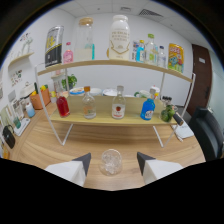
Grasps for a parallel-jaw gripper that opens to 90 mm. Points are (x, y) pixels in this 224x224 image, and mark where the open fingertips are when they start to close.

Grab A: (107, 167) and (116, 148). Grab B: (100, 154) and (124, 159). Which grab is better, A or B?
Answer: B

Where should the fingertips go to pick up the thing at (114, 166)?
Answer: [[98, 162], [124, 164]]

